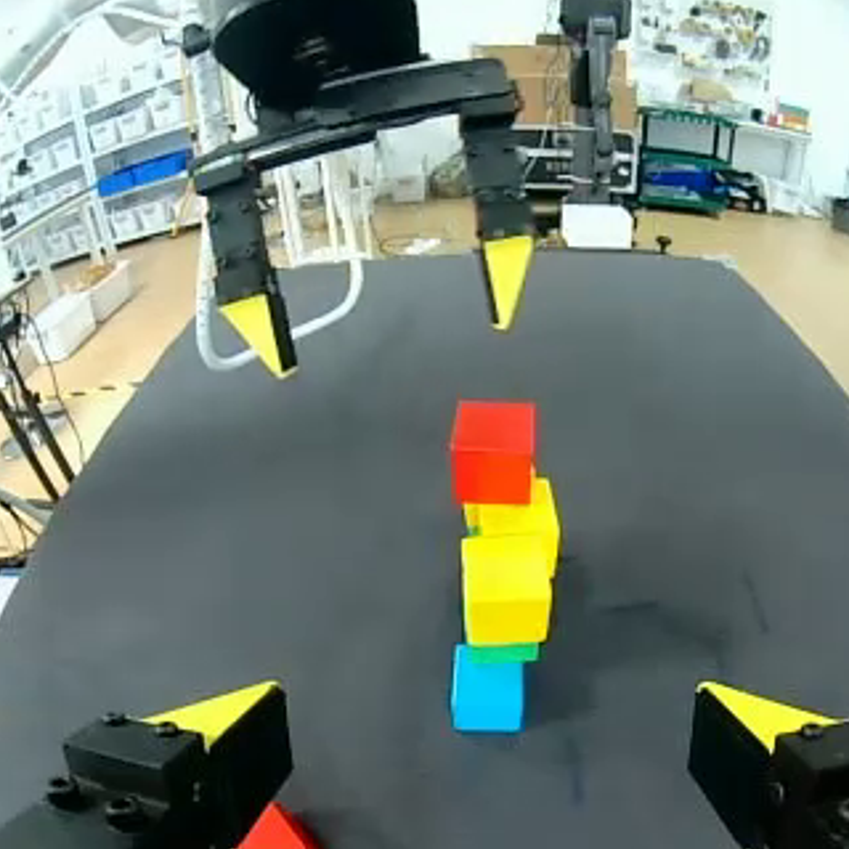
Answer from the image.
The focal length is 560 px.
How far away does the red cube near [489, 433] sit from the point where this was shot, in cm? 20.9 cm
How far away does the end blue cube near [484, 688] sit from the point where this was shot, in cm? 22.9 cm
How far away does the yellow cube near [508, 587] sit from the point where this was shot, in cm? 19.4 cm
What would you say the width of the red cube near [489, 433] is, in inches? 1.1 in
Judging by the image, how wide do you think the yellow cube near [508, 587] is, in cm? 3.0 cm
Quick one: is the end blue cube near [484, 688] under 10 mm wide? no
